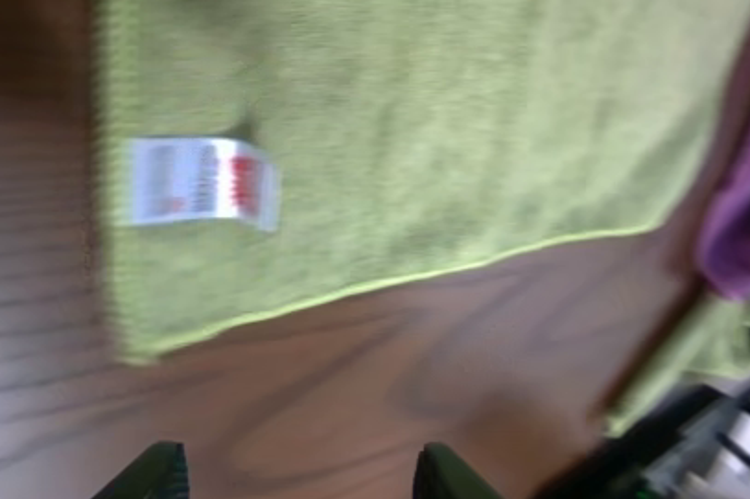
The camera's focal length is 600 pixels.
Check whether the white tag measures more than 0.034m from side to side. Write 1 for yes and 0 for no. 0
